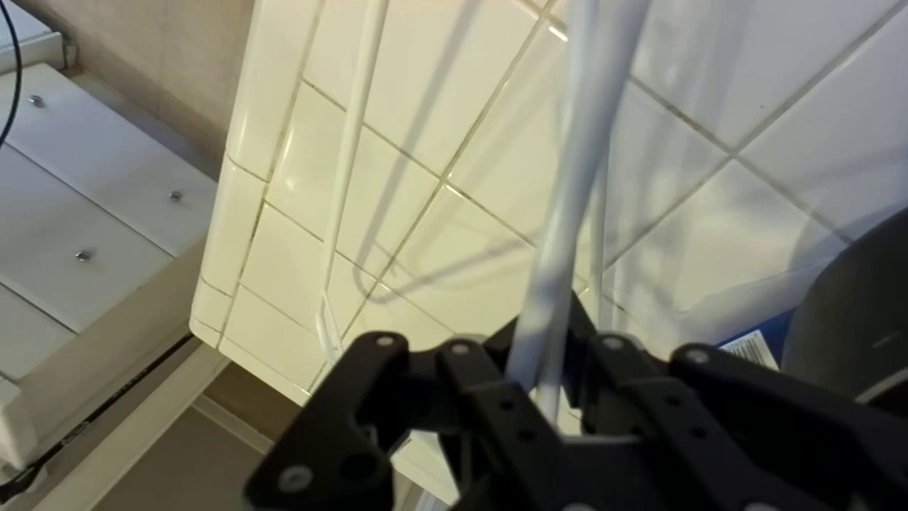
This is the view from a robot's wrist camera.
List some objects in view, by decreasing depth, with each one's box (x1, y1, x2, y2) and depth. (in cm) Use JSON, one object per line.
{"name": "white drawer cabinet", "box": [0, 0, 65, 73], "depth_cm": 160.7}
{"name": "white drawer cabinet", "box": [8, 64, 216, 256], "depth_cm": 154.8}
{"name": "white drawer cabinet", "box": [0, 145, 172, 331], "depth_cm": 133.1}
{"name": "white drawer cabinet", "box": [0, 287, 74, 382], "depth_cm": 118.2}

